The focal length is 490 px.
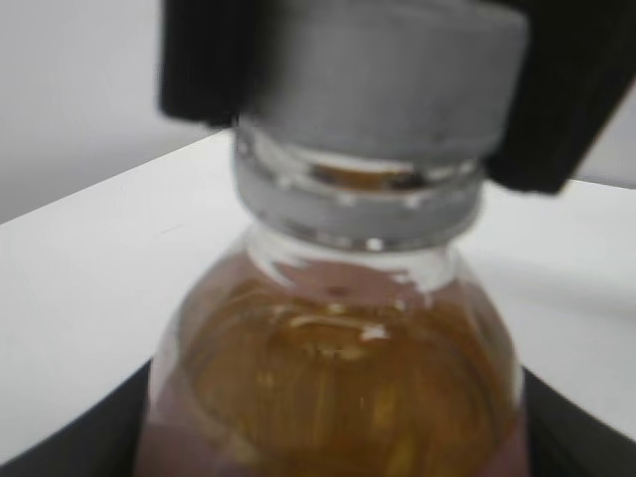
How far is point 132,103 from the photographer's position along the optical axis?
587 mm

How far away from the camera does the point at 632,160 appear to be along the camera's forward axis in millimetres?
503

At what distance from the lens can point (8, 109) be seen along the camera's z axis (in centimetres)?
47.2

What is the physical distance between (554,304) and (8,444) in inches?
11.83

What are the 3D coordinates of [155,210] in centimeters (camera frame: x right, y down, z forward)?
(-13.9, -1.0, 42.0)

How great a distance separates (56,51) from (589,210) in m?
0.536

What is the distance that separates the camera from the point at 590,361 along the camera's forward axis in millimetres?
266

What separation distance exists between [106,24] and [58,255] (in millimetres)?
310

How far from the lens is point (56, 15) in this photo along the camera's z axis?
0.487 m

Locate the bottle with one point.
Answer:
[338,368]

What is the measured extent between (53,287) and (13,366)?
70 millimetres

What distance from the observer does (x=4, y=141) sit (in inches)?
18.59

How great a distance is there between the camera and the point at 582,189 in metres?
0.491

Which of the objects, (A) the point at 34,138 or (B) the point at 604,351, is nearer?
(B) the point at 604,351

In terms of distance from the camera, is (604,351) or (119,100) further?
(119,100)

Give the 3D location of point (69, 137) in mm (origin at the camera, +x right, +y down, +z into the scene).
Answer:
(-268, -91, 532)

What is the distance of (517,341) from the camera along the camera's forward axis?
278 mm

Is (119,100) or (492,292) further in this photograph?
(119,100)
